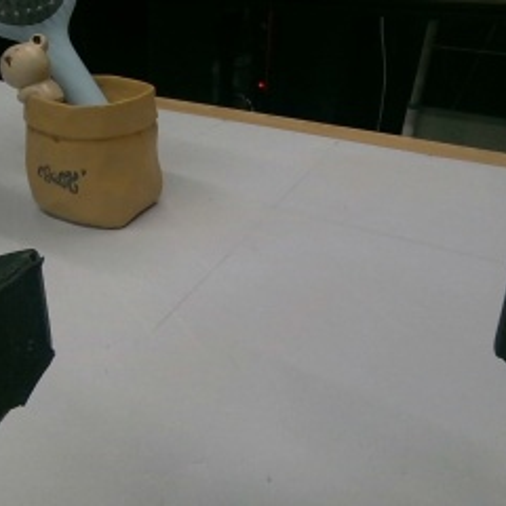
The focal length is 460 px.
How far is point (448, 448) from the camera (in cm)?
15.8
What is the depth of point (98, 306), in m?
0.22
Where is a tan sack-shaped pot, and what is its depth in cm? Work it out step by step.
Position in the image: (93, 159)
Edges: (26, 151), (157, 151)
Span in pixels = 157 - 26 = 131 px
Real span ≈ 7.7 cm
Distance from the camera = focal length · real span / span in pixels = 460 · 7.7 / 131 = 27.0 cm
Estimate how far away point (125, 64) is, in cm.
146.8
